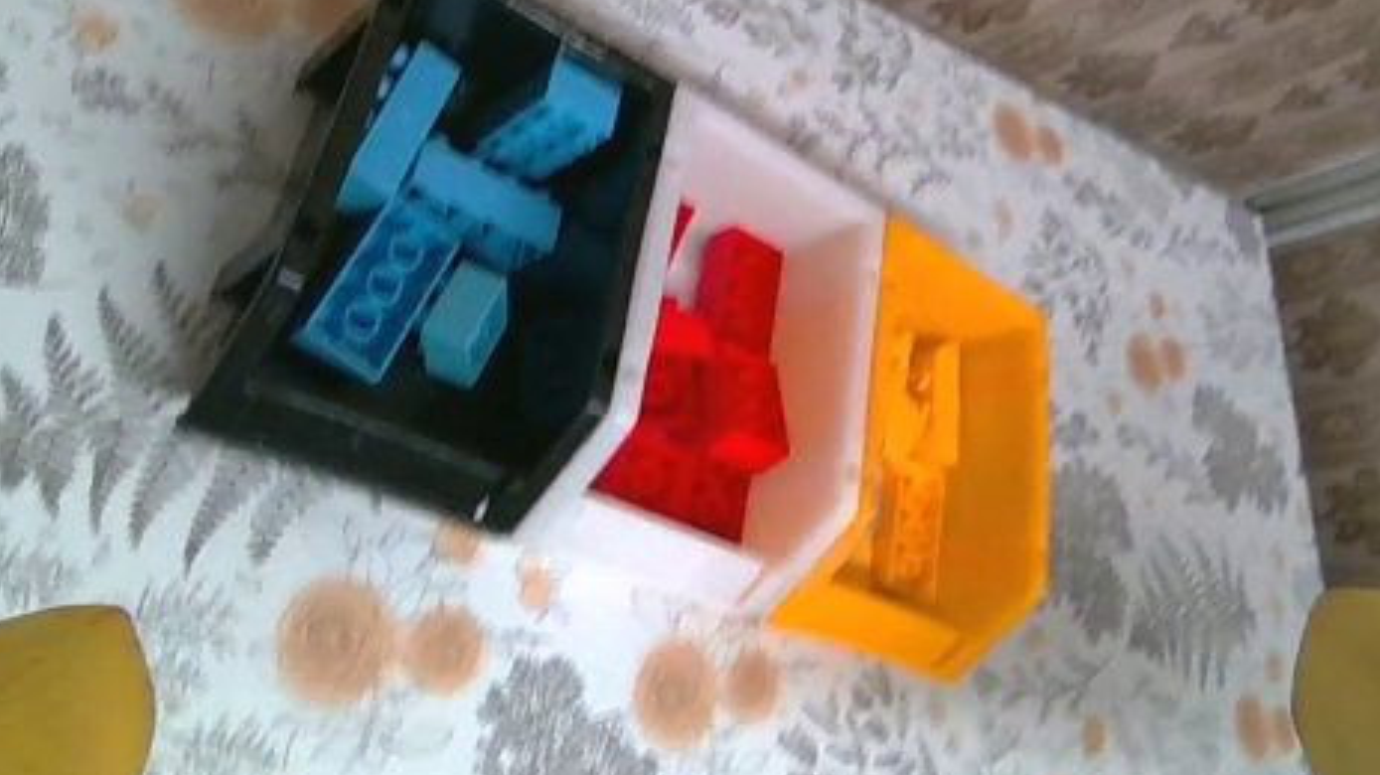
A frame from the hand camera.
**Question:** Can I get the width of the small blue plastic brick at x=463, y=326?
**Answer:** 2.8 centimeters

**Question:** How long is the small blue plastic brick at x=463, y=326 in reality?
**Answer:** 4.4 centimeters

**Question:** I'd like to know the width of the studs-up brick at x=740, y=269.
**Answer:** 3.6 centimeters

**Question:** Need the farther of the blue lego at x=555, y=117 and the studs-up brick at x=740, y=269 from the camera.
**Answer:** The studs-up brick

